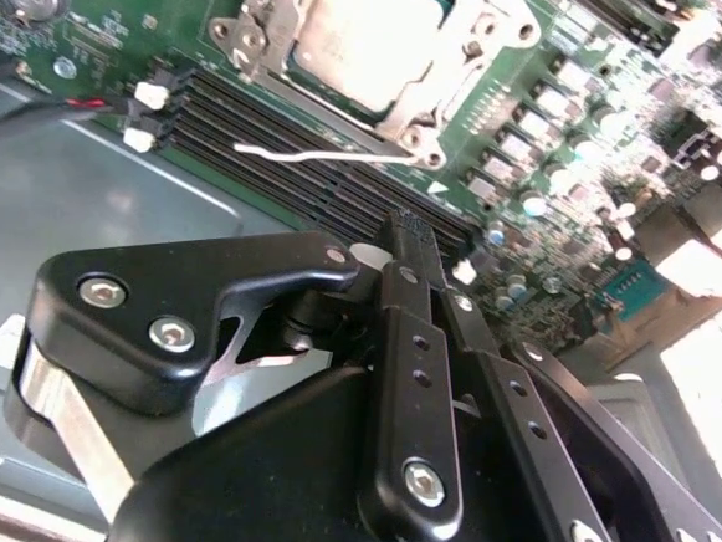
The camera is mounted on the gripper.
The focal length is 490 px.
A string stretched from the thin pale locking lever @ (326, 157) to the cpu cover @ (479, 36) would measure 72 millimeters.
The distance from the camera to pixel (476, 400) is 94 millimeters.
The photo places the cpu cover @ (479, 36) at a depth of 167 millimeters.
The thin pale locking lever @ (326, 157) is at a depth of 201 millimeters.
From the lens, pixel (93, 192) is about 187 millimeters away.
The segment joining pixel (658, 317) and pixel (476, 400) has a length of 154 millimeters.
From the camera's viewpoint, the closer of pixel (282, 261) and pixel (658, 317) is pixel (282, 261).
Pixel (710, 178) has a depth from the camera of 178 millimeters.
